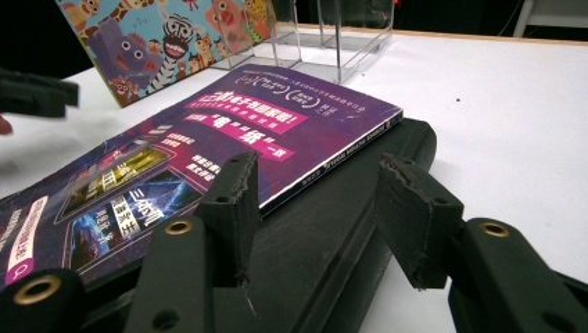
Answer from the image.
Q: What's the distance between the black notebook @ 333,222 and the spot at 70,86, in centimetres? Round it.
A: About 28 centimetres.
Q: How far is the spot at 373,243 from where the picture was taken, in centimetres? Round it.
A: About 13 centimetres.
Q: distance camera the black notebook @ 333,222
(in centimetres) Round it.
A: About 14 centimetres.
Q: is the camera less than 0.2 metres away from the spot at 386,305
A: Yes.
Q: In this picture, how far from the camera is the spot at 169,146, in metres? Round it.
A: About 0.19 metres.
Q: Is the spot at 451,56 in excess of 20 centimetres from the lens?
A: Yes.
